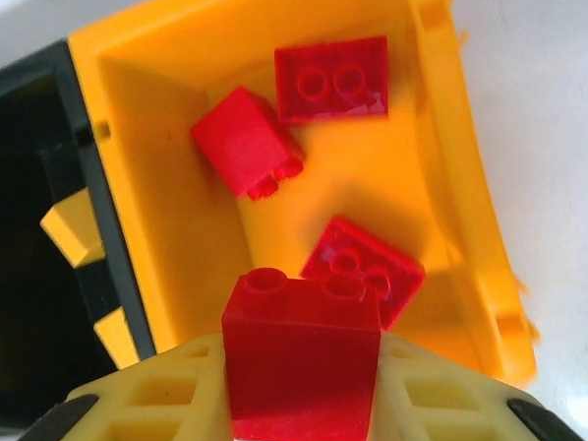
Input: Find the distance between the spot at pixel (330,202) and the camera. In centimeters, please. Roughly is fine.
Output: 19
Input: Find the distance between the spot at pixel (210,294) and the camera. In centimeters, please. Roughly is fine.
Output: 16
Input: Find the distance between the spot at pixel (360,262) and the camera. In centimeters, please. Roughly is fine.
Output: 17
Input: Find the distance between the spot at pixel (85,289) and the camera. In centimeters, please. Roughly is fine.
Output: 24
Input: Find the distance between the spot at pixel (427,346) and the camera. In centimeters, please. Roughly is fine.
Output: 18
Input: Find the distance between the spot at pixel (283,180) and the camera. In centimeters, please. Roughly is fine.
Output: 20
